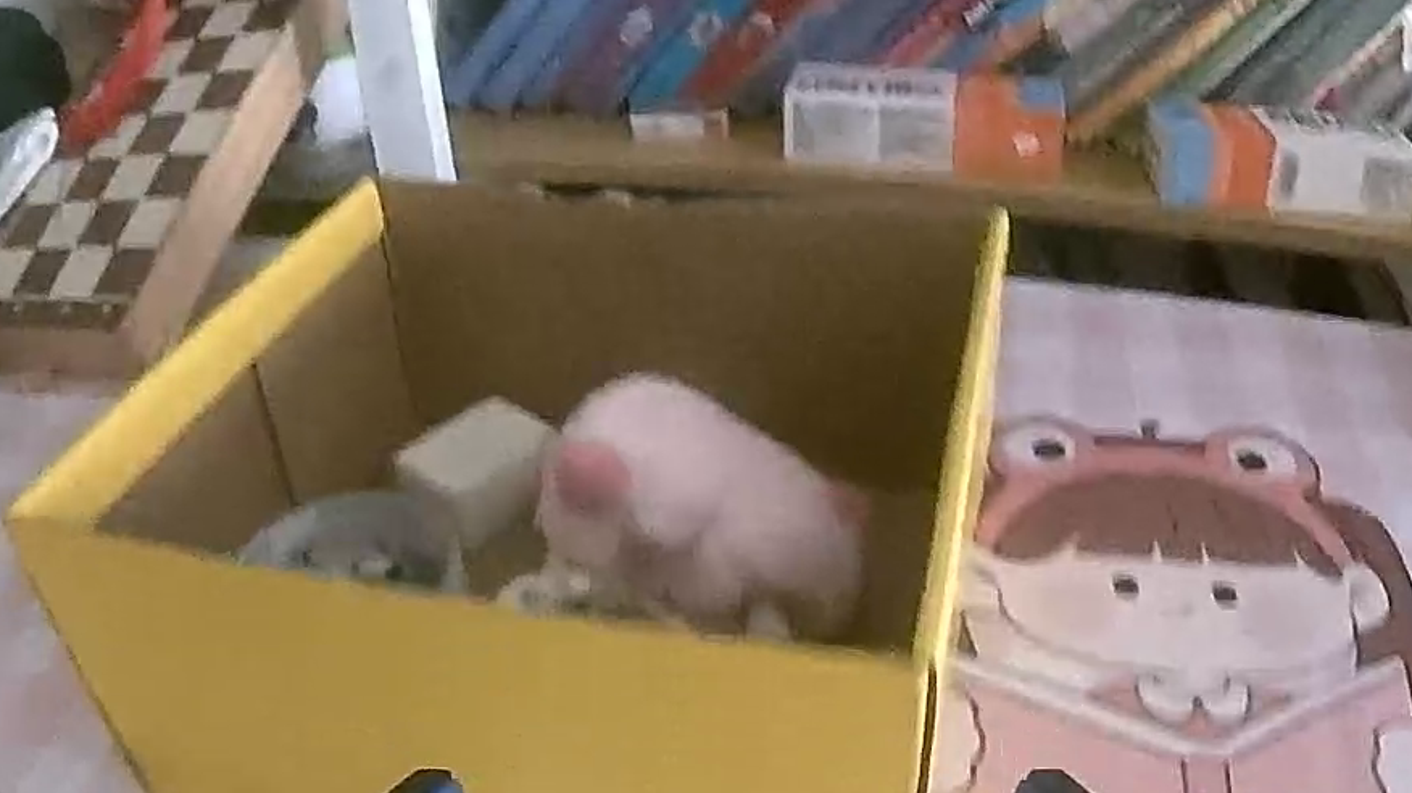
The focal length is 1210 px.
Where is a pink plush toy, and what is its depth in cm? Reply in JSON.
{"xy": [710, 505], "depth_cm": 35.4}
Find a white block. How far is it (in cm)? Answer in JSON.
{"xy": [476, 456], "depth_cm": 43.5}
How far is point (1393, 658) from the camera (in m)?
0.372
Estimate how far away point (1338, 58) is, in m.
0.556
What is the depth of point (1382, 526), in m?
0.427
